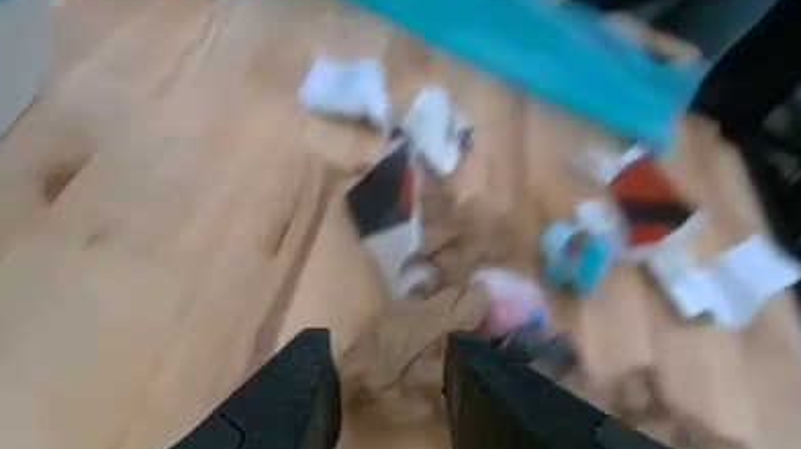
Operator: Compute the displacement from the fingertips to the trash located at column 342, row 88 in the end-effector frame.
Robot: left: 0.2 inches, up: 0.0 inches and forward: 15.8 inches
